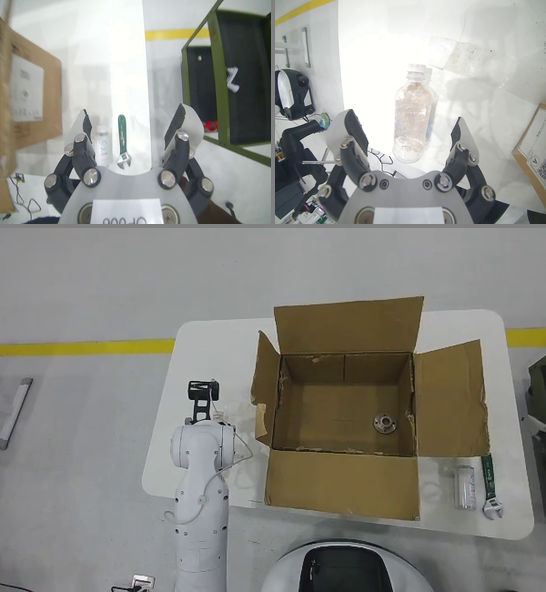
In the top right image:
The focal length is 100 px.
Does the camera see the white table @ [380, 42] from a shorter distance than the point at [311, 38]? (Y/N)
Y

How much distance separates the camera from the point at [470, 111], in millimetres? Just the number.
179

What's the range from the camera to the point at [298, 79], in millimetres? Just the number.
1282

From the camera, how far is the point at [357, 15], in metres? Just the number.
0.203

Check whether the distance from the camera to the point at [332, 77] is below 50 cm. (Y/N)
N

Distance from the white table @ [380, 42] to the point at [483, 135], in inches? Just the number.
10.7

